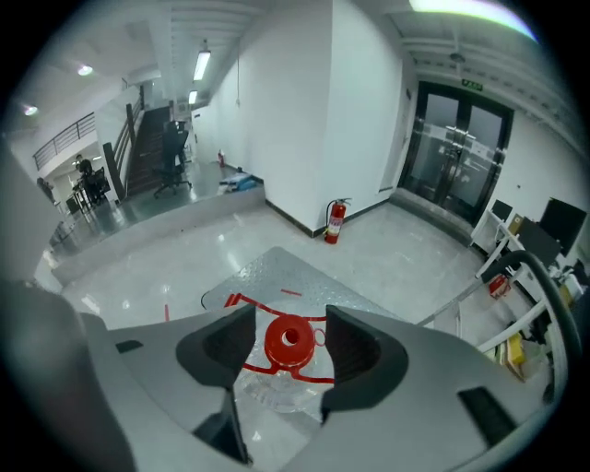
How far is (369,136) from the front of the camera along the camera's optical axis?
114.1 cm

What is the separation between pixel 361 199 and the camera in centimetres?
173.3

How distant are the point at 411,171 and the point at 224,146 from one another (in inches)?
163.49

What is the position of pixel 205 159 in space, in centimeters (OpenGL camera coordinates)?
(-296.3, 267.2, -384.0)

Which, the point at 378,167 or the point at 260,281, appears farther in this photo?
the point at 378,167

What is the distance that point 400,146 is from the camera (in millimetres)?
1814

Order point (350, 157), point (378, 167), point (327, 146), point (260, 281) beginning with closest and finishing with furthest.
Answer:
1. point (260, 281)
2. point (327, 146)
3. point (350, 157)
4. point (378, 167)

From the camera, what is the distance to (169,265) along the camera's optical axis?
1020 mm

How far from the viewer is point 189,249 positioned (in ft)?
3.972

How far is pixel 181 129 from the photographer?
1301mm

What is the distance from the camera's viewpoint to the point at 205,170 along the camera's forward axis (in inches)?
112.89

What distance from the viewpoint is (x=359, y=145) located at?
1123mm

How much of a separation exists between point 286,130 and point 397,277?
171.1 cm

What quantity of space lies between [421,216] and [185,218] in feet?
12.727

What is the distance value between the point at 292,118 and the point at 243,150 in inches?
53.09

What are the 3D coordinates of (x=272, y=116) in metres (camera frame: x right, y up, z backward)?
(-0.224, 1.291, -1.188)

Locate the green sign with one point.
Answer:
[472,86]
